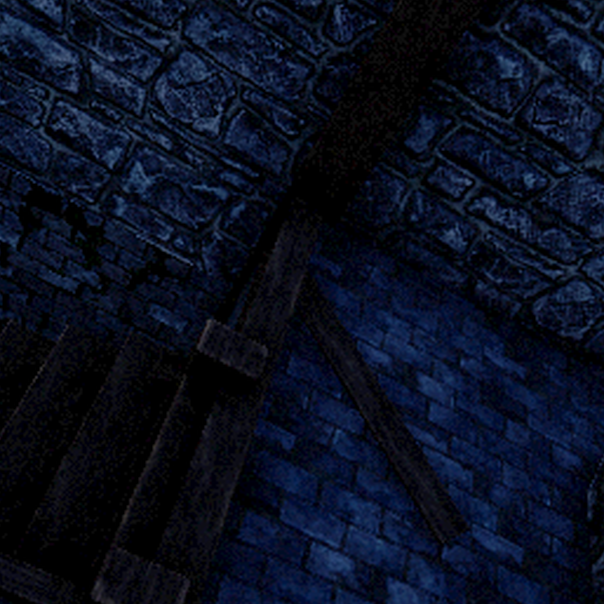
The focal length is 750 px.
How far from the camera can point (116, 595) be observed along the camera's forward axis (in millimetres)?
2779

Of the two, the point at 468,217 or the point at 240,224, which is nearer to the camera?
the point at 468,217

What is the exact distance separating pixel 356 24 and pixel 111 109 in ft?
5.70

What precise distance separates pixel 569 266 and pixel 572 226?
1.05 ft

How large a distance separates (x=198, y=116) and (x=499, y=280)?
237cm

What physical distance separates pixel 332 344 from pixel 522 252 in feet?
5.35

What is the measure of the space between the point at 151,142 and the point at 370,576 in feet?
10.8

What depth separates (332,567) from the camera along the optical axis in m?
3.55

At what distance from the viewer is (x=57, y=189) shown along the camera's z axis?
5767 mm

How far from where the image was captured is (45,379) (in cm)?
398

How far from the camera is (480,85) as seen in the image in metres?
4.69

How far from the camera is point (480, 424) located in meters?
4.76

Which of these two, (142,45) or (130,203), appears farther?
(130,203)

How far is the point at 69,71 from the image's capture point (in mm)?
5152

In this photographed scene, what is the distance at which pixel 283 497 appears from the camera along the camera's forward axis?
3.70m

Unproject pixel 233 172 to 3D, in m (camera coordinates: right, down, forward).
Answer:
(-0.48, -0.85, 5.38)

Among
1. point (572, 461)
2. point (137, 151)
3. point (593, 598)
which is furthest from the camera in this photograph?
point (137, 151)

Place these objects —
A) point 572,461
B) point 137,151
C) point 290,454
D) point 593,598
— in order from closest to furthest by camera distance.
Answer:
point 290,454 < point 593,598 < point 572,461 < point 137,151

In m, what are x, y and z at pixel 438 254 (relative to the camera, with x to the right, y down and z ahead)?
(0.95, -0.29, 5.46)

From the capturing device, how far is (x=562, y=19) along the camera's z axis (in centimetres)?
439

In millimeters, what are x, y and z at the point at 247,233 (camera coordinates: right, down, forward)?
(-410, -460, 5677)

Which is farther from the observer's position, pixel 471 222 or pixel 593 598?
pixel 471 222

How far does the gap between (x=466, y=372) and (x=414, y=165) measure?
54.5 inches
